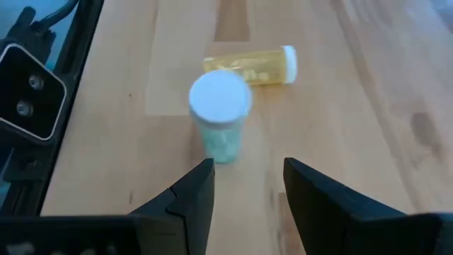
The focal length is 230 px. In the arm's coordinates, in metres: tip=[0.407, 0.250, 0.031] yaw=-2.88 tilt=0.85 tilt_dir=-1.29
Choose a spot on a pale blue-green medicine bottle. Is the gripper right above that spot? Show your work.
Pale blue-green medicine bottle: pixel (221, 92)
Spot straight below the gripper: (249, 185)
Gap right in the image ≈ -0.014 m
Gap up in the image ≈ 0.024 m
Image right, in the arm's axes = (cos(yaw), sin(yaw)) = (cos(-2.88), sin(-2.88)) = (-0.966, -0.259)
Image up, in the arm's axes = (-sin(yaw), cos(yaw)) = (0.259, -0.966)
Move = gap right × image right + gap up × image up = -0.014 × (-0.966, -0.259) + 0.024 × (0.259, -0.966) = (0.020, -0.020) m
New position = tip + move = (0.407, 0.250) + (0.020, -0.020) = (0.427, 0.230) m
Length of the move = √(0.020² + (-0.020)²) = 0.028 m
Lined up (within 0.02 m)? 0.028 ≥ 0.02, so no
